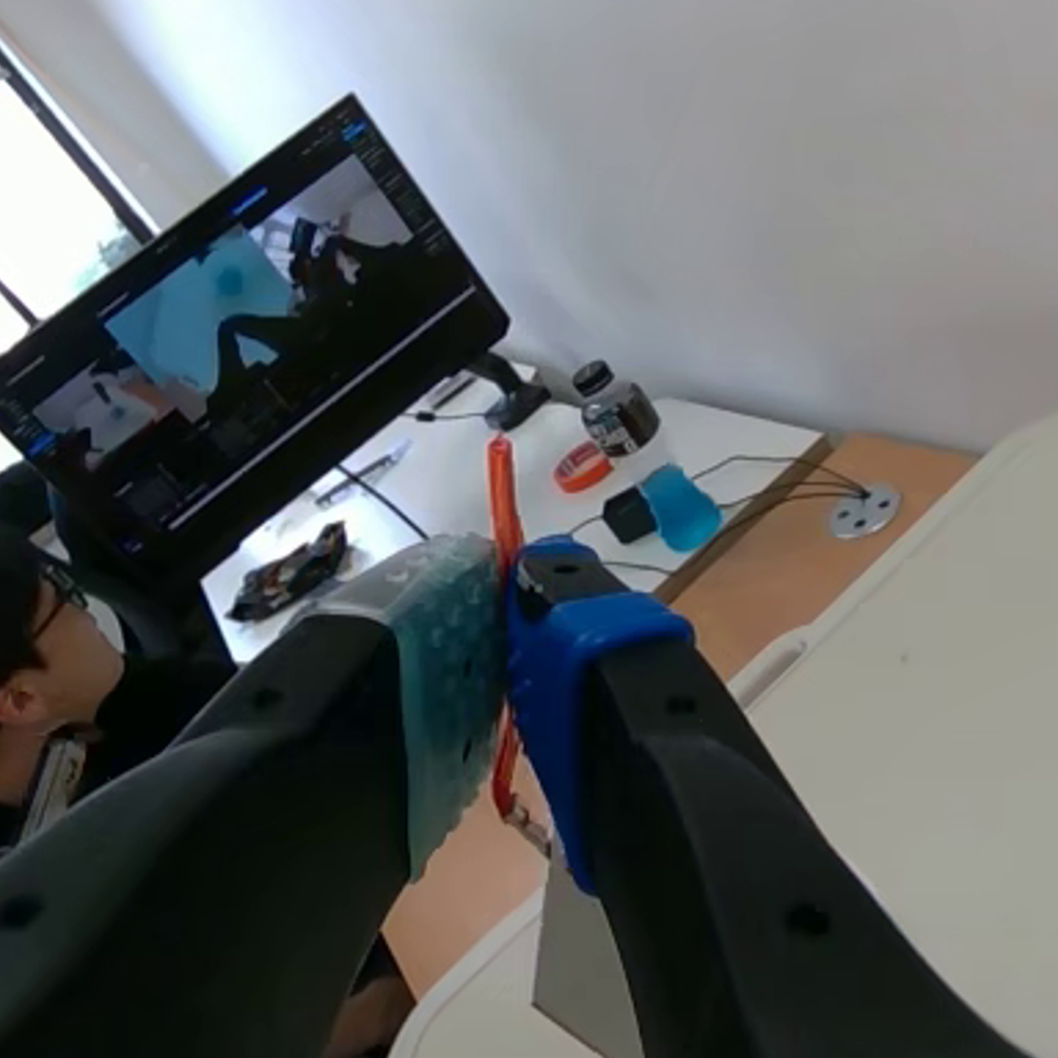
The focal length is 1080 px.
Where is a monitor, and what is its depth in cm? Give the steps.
Pixel: (194, 392)
Endpoints: (62, 495), (434, 211)
Size in the image = √((434 - 62)² + (495 - 211)²) = 468 px
Physical size ≈ 61.4 cm
Distance from the camera = focal length × physical size / size in the image = 1080 × 61.4 / 468 = 141.7 cm
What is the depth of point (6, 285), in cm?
316.4
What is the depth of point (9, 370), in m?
1.319
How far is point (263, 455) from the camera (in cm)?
146.6
